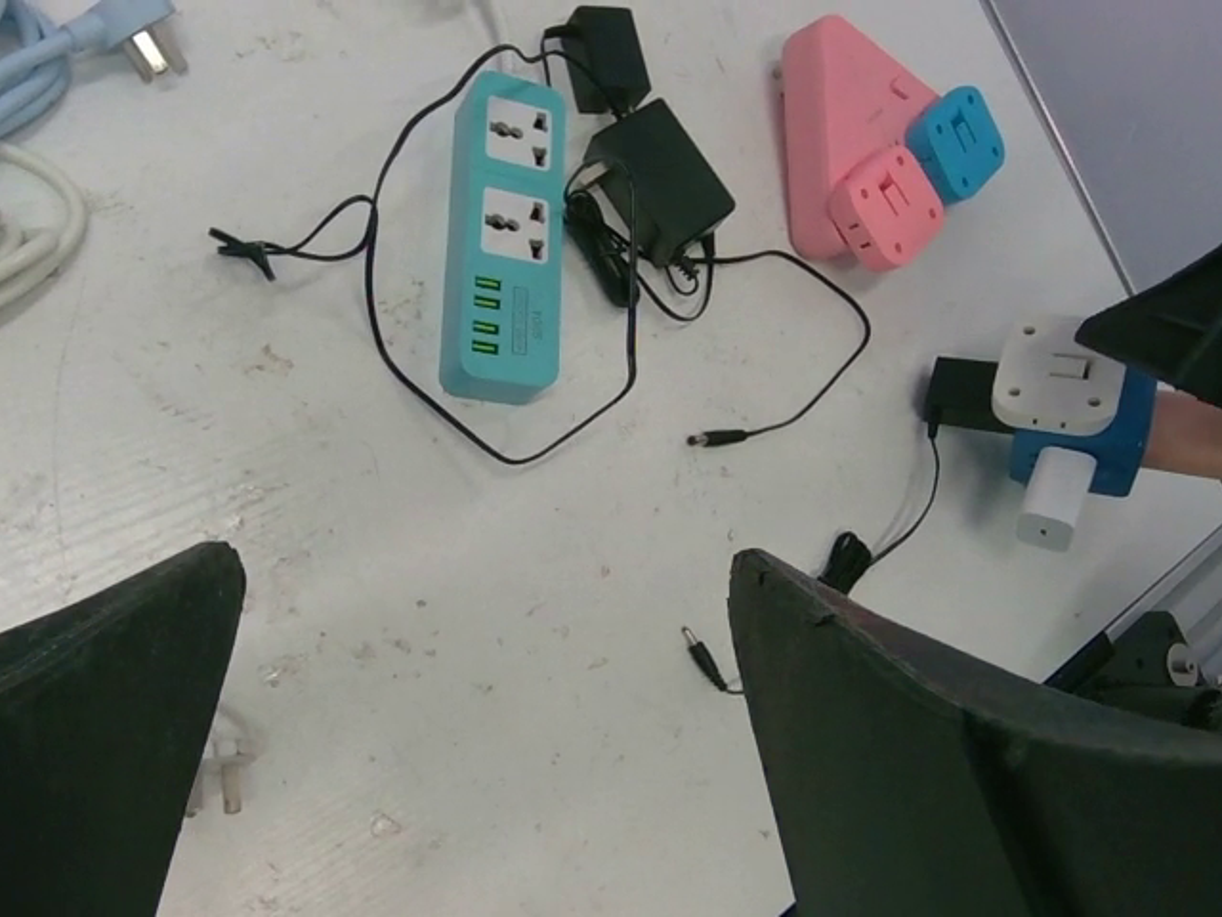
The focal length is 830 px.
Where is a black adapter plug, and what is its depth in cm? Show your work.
Position in the image: (680, 201)
Edge pixels: (616, 122), (698, 240)
Span in pixels = sqrt((698 - 616)^2 + (240 - 122)^2) = 144 px
Actual span ≈ 7.3 cm
Distance = focal length * actual span / span in pixels = 830 * 7.3 / 144 = 42.1 cm
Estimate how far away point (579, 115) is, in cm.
45.4
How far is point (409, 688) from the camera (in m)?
0.366
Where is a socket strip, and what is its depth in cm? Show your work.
Position in the image: (501, 287)
Edge pixels: (496, 403), (517, 78)
Span in pixels = sqrt((517 - 496)^2 + (403 - 78)^2) = 326 px
Actual span ≈ 16.2 cm
Distance = focal length * actual span / span in pixels = 830 * 16.2 / 326 = 41.2 cm
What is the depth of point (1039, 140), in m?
0.596
